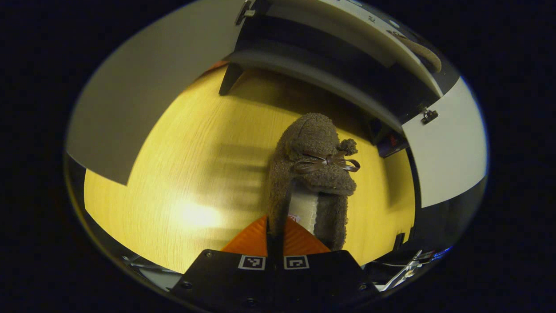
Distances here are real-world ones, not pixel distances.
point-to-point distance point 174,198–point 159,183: 0.032 m
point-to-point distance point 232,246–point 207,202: 0.091 m
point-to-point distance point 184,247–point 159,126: 0.202 m
